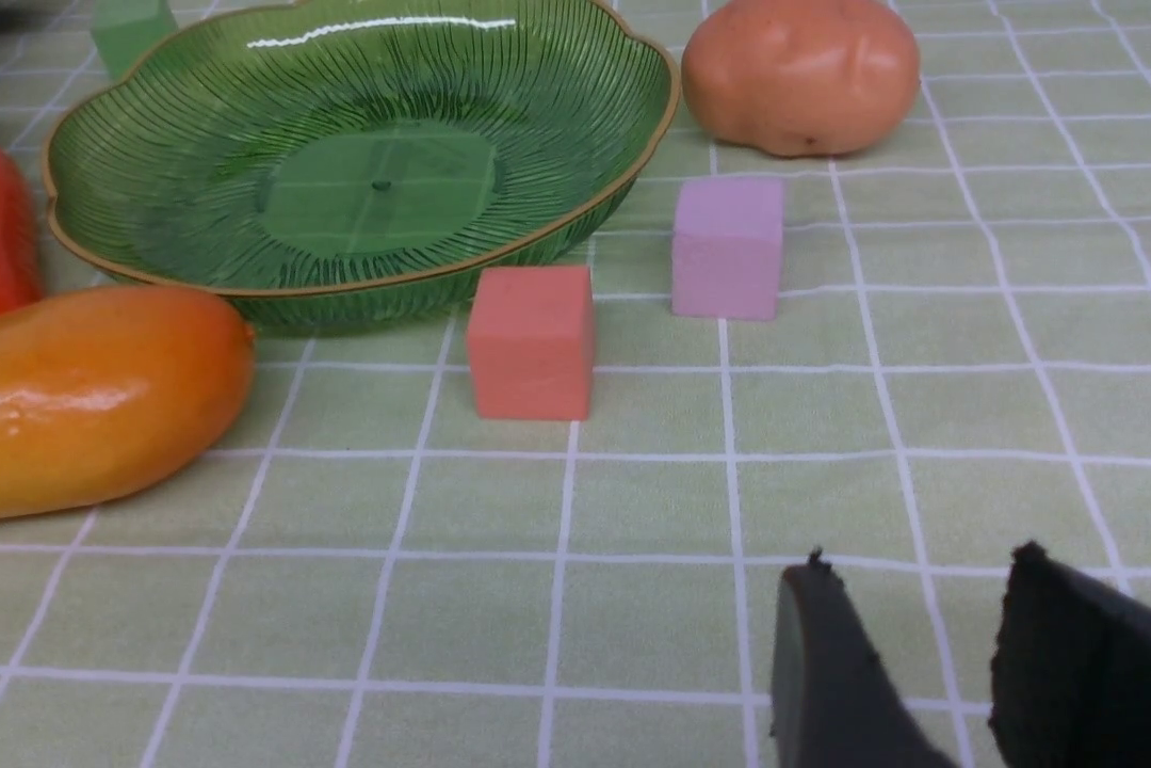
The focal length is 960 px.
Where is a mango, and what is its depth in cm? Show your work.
Location: (43, 406)
Opposite edges: (26, 308), (59, 510)
Size in pixels = √((59 − 26)² + (510 − 308)²) = 205 px
Physical size ≈ 5.8 cm
Depth = focal length × physical size / size in pixels = 960 × 5.8 / 205 = 27.2 cm
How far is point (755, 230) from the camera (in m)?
0.311
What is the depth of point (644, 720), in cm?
23.1
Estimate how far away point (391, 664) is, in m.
0.249
